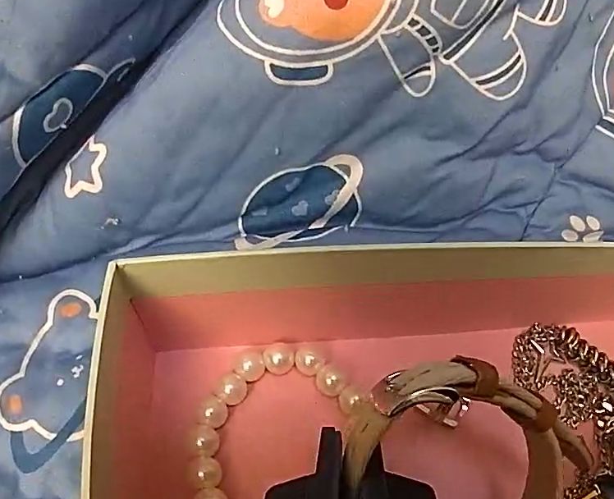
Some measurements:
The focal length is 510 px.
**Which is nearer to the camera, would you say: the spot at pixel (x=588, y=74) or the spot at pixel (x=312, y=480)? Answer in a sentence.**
I'd say the spot at pixel (x=312, y=480).

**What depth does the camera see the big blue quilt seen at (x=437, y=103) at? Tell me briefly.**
Close to 0.165 metres.

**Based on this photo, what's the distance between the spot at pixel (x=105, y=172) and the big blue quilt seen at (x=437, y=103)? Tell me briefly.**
Roughly 0.114 metres in a straight line.

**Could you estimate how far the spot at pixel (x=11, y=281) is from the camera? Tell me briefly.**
Somewhere near 0.166 metres.

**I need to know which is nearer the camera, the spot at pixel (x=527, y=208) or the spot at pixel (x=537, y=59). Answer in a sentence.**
That would be the spot at pixel (x=537, y=59).

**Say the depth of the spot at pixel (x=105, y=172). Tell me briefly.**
Roughly 0.158 metres.

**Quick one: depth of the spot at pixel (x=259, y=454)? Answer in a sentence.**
It's roughly 0.136 metres from the lens.

